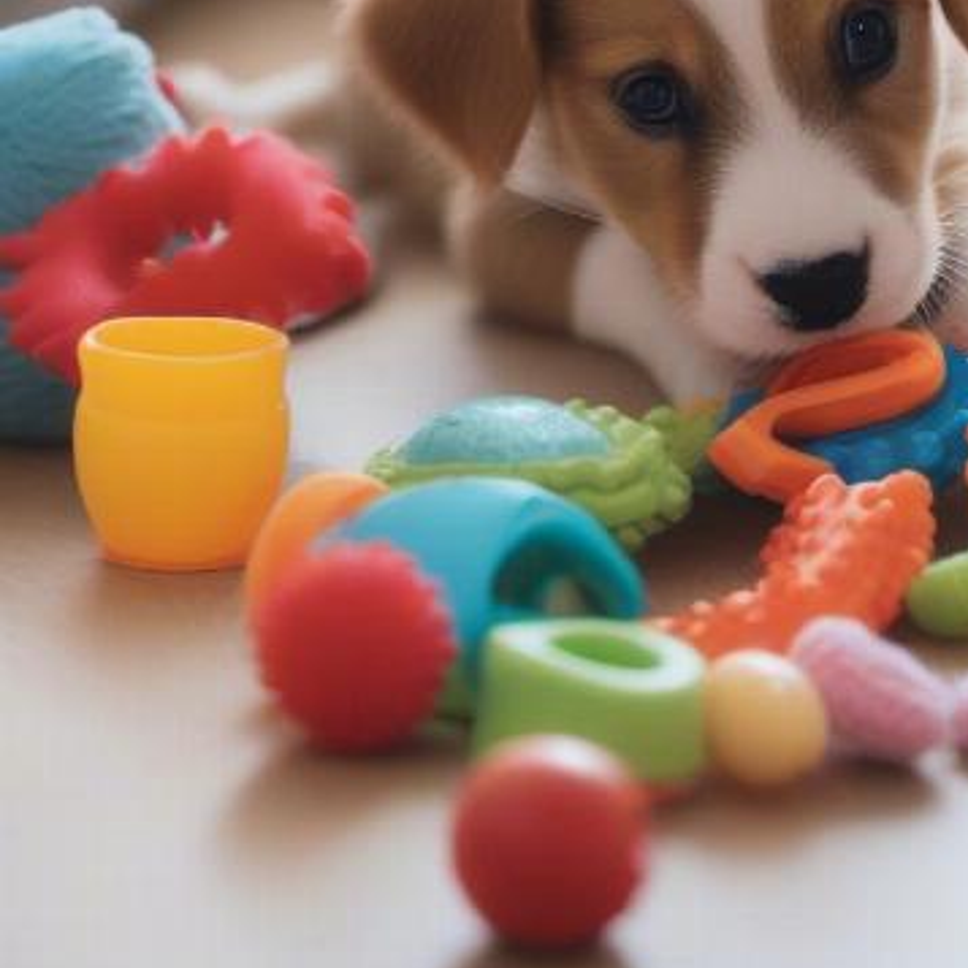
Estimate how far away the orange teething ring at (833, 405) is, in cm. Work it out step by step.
Opposite edges: (724, 479), (928, 333)
True size: about 5.4 cm
Apparent size = sqrt((928 - 724)^2 + (479 - 333)^2) = 251 px
Focal length: about 4310 px
Depth = focal length * true size / apparent size = 4310 * 5.4 / 251 = 92.7 cm
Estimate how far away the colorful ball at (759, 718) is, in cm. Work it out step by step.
Opposite edges: (764, 651), (764, 787)
True size: about 2.5 cm
Apparent size = 787 - 651 = 136 px
Depth = focal length * true size / apparent size = 4310 * 2.5 / 136 = 79.2 cm
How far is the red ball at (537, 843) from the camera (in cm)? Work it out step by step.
Opposite edges: (549, 738), (549, 951)
True size: about 3.7 cm
Apparent size = 951 - 738 = 213 px
Depth = focal length * true size / apparent size = 4310 * 3.7 / 213 = 74.9 cm
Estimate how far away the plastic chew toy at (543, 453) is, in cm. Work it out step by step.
Opposite edges: (370, 462), (695, 484)
True size: about 6.7 cm
Apparent size = sqrt((695 - 370)^2 + (484 - 462)^2) = 326 px
Depth = focal length * true size / apparent size = 4310 * 6.7 / 326 = 88.6 cm
